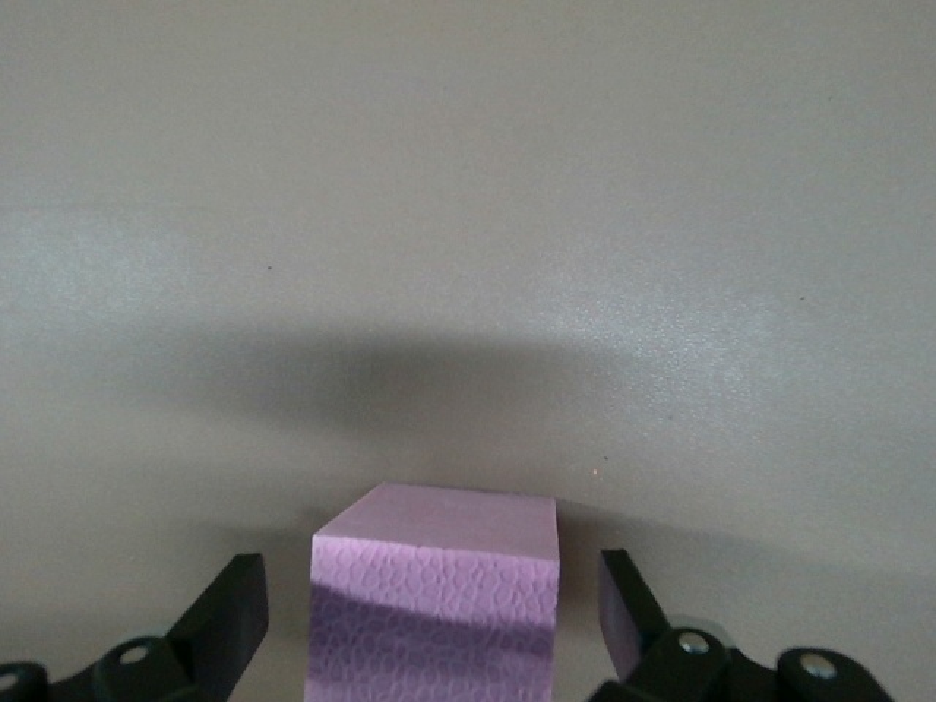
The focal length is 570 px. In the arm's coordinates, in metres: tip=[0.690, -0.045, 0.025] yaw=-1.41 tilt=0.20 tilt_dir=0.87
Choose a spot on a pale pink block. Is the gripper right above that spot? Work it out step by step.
Pale pink block: pixel (438, 593)
Going straight down, the gripper lands at: (433, 559)
Error right in the image ≈ 0.006 m
Error up in the image ≈ 0.002 m
Image right, in the arm's axes = (cos(yaw), sin(yaw)) = (cos(-1.41), sin(-1.41)) = (0.160, -0.987)
Image up, in the arm's axes = (-sin(yaw), cos(yaw)) = (0.987, 0.160)
Move = error right × image right + error up × image up = 0.006 × (0.160, -0.987) + 0.002 × (0.987, 0.160) = (0.003, -0.006) m
New position = tip + move = (0.690, -0.045) + (0.003, -0.006) = (0.693, -0.051) m
Distance to move = √(0.003² + (-0.006)²) = 0.007 m
Lined up (within 0.02 m)? 0.007 < 0.02, so yes
